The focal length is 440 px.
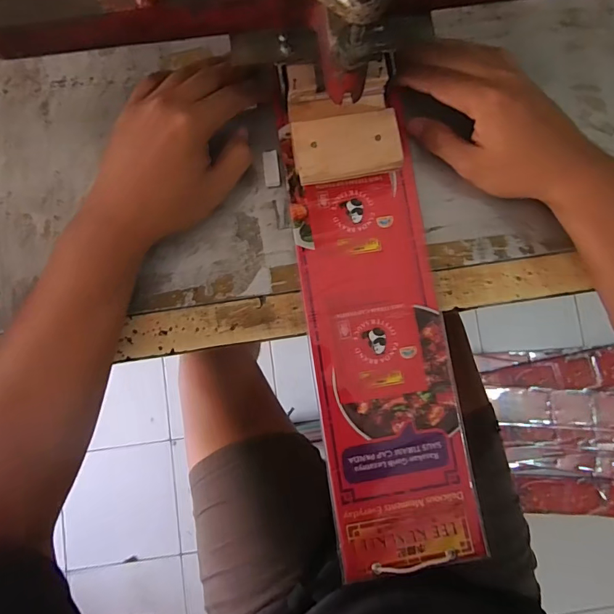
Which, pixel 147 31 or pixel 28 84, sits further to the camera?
pixel 28 84

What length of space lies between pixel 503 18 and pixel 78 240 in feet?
1.315

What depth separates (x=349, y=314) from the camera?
34.9cm

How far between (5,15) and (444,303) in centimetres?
37.2

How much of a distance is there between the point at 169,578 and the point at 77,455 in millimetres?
1123

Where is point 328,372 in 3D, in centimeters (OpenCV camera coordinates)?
(1.7, 5.2, 34.3)

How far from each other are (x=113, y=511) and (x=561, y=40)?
1371mm

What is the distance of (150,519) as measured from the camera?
1.242m

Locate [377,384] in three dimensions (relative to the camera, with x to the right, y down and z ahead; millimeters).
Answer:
(56, 62, 344)

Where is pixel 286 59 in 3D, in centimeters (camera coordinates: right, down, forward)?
(-1.5, -18.9, 33.3)

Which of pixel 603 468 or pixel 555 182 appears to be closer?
pixel 555 182

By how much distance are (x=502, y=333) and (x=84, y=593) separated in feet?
4.253

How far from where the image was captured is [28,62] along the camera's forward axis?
36.8cm

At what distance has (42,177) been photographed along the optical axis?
0.356m

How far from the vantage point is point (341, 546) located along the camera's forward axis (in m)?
0.325

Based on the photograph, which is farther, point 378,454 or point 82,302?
point 378,454

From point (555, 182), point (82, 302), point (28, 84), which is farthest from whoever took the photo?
point (28, 84)

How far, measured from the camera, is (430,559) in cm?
32.8

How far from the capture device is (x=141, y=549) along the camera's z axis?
122.0cm

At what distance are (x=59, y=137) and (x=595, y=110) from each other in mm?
457

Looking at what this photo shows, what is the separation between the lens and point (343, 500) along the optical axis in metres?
0.331

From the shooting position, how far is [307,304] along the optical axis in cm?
34.8

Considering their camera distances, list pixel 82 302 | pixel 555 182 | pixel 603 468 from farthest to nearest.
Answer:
1. pixel 603 468
2. pixel 555 182
3. pixel 82 302
